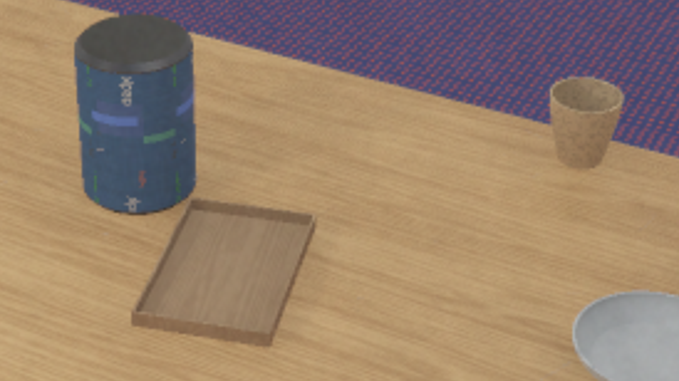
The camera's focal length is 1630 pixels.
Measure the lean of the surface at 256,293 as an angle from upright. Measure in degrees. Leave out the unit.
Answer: 90
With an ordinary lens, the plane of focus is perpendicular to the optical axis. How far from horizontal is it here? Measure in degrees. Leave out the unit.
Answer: 57
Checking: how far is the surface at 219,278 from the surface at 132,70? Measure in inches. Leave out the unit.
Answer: 5
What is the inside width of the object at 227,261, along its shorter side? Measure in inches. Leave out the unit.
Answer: 3
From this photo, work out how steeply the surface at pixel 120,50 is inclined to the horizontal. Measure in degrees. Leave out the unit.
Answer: 1
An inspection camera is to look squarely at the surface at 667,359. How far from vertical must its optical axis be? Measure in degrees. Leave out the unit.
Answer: 0
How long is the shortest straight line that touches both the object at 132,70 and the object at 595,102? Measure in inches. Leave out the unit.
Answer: 9
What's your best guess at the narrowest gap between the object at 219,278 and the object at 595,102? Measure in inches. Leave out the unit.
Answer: 7
